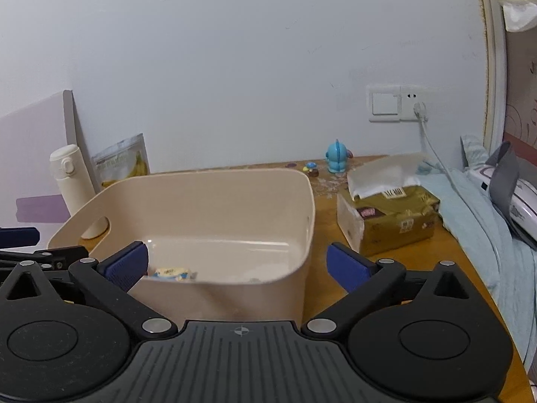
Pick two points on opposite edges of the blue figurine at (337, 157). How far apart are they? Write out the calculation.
Actual span ≈ 5.1 cm
Edges: (326, 151), (346, 162)
Span in pixels = sqrt((346 - 326)^2 + (162 - 151)^2) = 23 px
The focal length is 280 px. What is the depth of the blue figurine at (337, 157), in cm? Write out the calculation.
Distance from the camera = focal length * actual span / span in pixels = 280 * 5.1 / 23 = 62.1 cm
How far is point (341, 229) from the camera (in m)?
0.414
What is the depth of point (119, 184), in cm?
41.6
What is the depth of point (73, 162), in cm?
43.6
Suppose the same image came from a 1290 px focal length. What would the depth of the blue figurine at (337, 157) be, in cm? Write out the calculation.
Distance from the camera = focal length * actual span / span in pixels = 1290 * 5.1 / 23 = 286.0 cm
